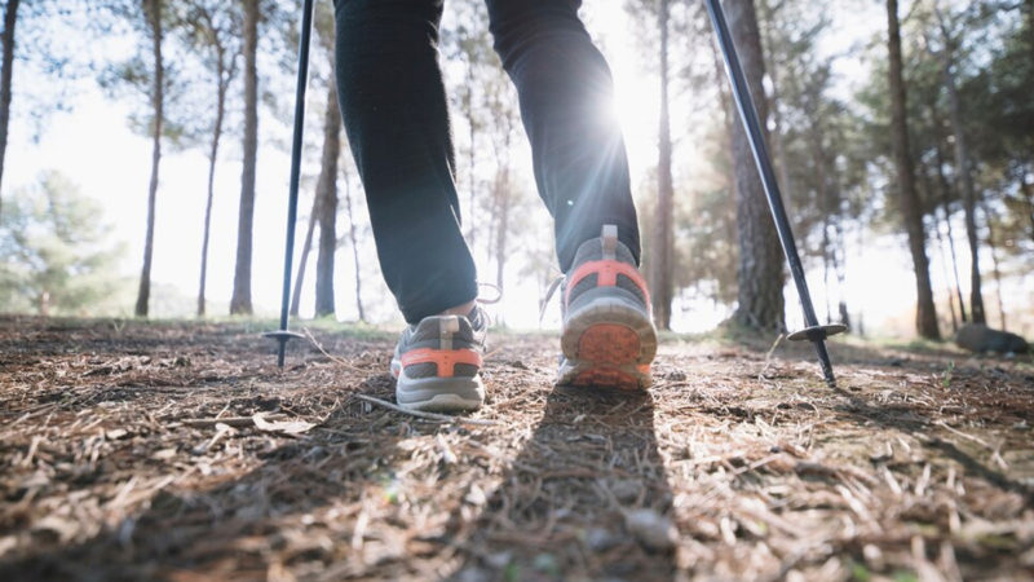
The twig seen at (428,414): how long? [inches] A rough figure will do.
At its longest, the twig seen at (428,414) measures roughly 5 in.

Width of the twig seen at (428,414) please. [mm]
The width across the twig seen at (428,414) works out to 6 mm.

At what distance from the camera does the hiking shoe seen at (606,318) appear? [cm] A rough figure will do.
The hiking shoe seen at (606,318) sits 48 cm from the camera.

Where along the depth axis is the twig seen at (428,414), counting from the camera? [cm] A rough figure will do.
The twig seen at (428,414) sits 50 cm from the camera.

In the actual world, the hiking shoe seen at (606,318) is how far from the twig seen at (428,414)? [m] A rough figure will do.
The distance from the hiking shoe seen at (606,318) to the twig seen at (428,414) is 0.18 m.

